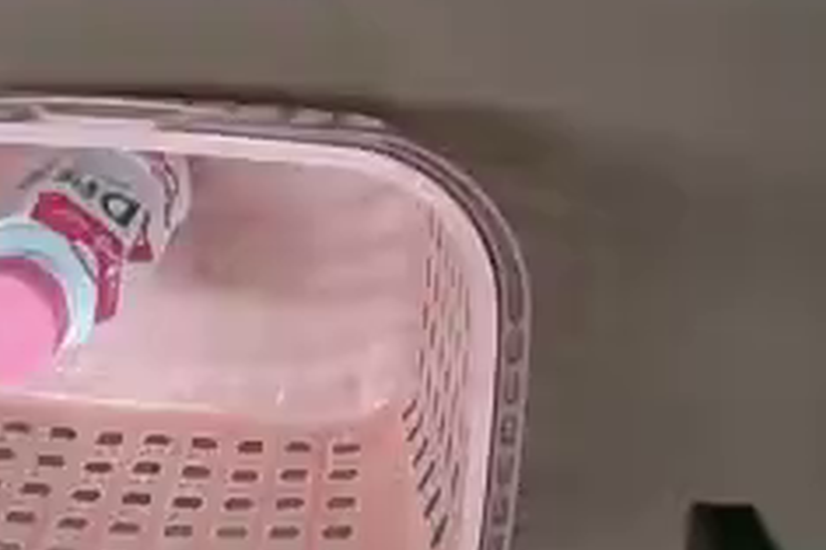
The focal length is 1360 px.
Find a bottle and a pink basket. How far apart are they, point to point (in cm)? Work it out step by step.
Bottle: pixel (92, 218), depth ≈ 49.5 cm
Pink basket: pixel (264, 474), depth ≈ 61.6 cm
Difference in the image plane ≈ 13.9 cm
Depth difference = 61.6 − 49.5 = 12.1 cm
Total distance = √(difference in the image plane² + depth difference²) = √(13.9² + 12.1²) = 18.4 cm
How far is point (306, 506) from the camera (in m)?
0.592
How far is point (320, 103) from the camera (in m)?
0.628
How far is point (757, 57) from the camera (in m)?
0.618
